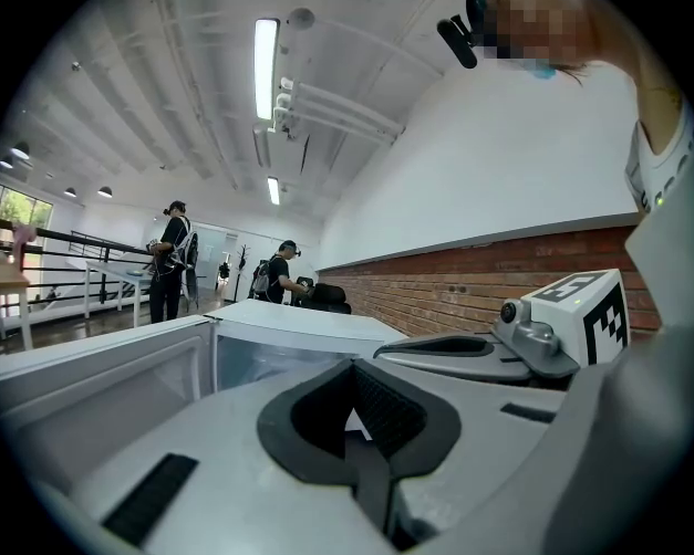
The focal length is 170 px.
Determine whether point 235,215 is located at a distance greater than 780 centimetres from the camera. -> no
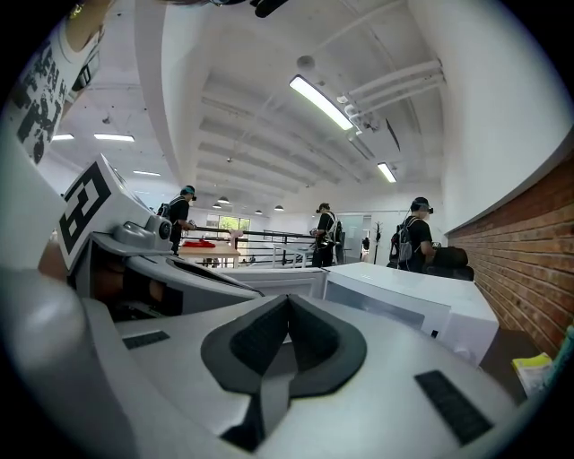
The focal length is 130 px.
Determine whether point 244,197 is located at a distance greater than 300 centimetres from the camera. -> yes
